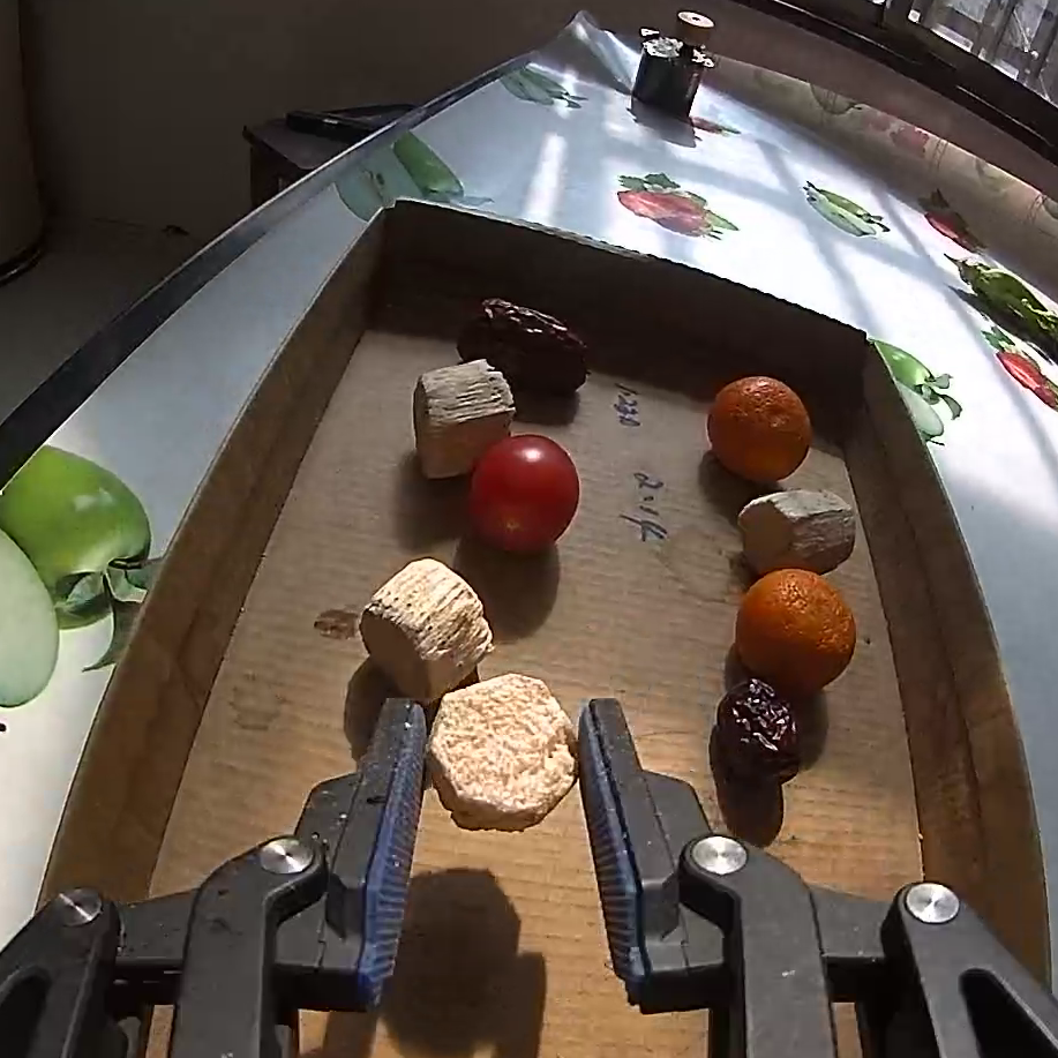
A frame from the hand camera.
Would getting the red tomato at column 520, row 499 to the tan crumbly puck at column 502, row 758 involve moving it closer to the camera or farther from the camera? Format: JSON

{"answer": "closer"}

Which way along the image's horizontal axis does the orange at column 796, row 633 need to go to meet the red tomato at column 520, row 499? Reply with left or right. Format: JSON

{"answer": "left"}

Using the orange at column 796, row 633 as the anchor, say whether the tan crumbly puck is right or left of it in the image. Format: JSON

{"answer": "left"}

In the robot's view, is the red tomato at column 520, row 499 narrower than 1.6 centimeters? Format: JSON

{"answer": false}

